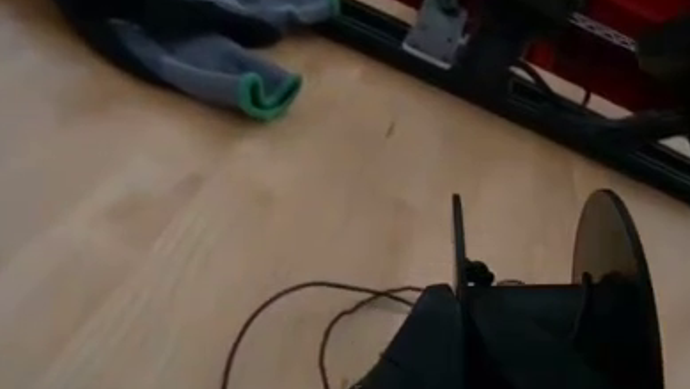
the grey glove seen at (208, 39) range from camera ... 42.2 centimeters
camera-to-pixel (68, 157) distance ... 32.9 centimeters
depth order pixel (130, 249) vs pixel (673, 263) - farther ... pixel (673, 263)
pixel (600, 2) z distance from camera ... 156.0 centimeters
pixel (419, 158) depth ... 44.4 centimeters
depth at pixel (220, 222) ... 32.6 centimeters
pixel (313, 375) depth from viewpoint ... 26.8 centimeters
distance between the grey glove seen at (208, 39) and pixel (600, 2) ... 146.5 centimeters
